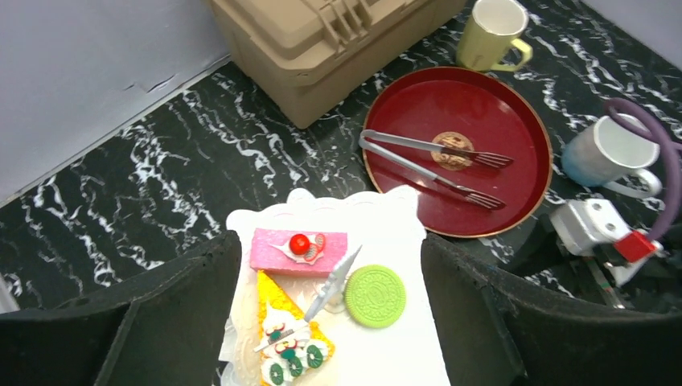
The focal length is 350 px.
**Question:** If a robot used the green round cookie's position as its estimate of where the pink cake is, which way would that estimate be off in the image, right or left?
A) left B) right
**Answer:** B) right

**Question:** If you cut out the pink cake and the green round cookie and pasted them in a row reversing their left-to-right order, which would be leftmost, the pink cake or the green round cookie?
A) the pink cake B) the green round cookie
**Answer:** B) the green round cookie

